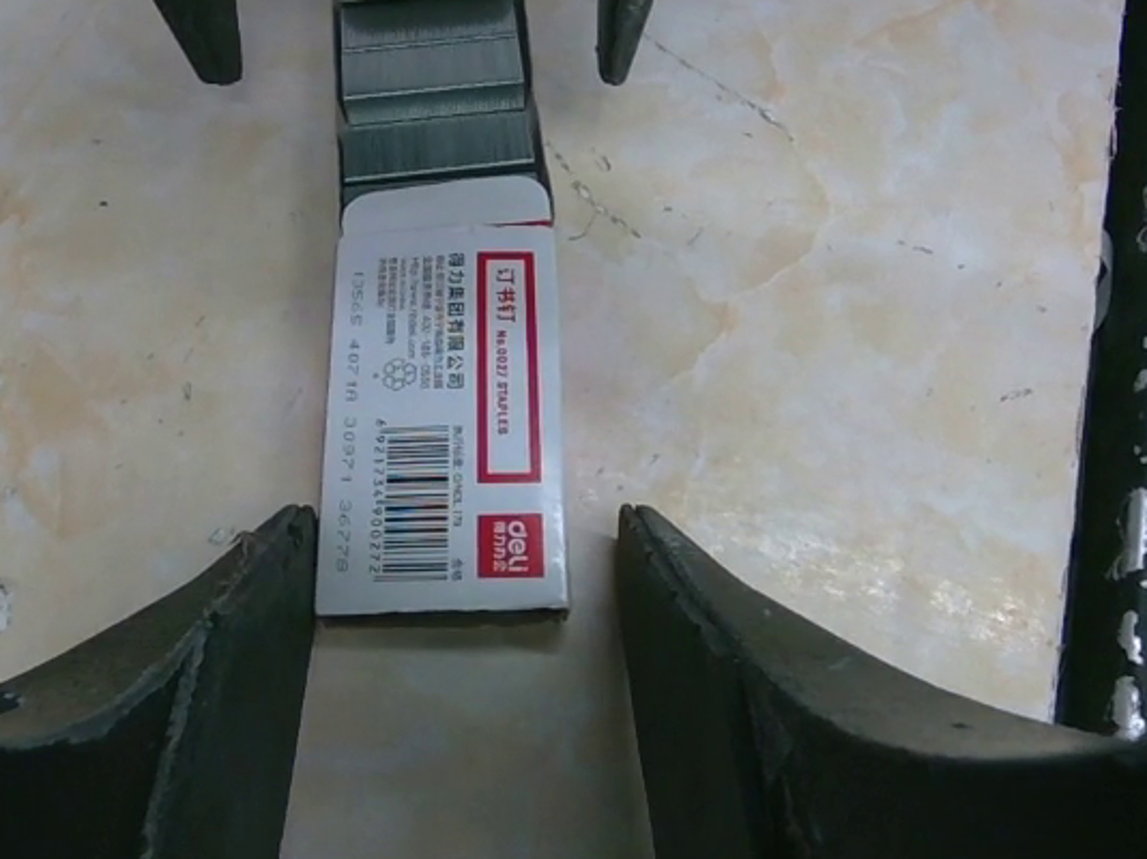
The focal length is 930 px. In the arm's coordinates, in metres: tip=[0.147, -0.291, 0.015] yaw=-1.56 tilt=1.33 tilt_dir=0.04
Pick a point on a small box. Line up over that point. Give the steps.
Small box: at (445, 372)
Going straight down, the gripper lands at: (464, 530)
Gap right in the image ≈ -0.003 m
Gap up in the image ≈ 0.025 m
Image right, in the arm's axes = (cos(yaw), sin(yaw)) = (cos(-1.56), sin(-1.56)) = (0.011, -1.000)
Image up, in the arm's axes = (-sin(yaw), cos(yaw)) = (1.000, 0.011)
Move = gap right * image right + gap up * image up = -0.003 * (0.011, -1.000) + 0.025 * (1.000, 0.011) = (0.025, 0.003) m
Goal = tip + move = (0.147, -0.291) + (0.025, 0.003) = (0.172, -0.288) m
Length of the move = sqrt(0.025^2 + 0.003^2) = 0.025 m
Lined up to begin with (within 0.02 m)? 0.025 >= 0.02, so no
